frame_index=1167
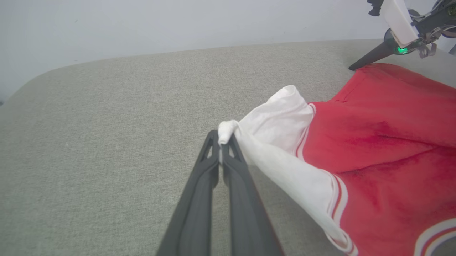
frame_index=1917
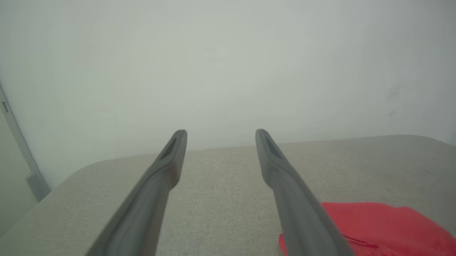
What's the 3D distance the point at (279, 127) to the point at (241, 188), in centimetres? About 40.4 cm
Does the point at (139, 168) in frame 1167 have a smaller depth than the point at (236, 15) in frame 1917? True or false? True
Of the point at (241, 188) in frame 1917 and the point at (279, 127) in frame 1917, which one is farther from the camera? The point at (279, 127) in frame 1917
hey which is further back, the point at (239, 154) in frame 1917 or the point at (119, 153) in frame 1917 The point at (119, 153) in frame 1917
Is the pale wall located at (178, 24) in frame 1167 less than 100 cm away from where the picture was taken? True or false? True
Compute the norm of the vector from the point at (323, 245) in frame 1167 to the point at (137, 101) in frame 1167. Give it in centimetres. About 28.9 cm
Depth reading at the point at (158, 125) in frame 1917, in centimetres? About 63.8 cm
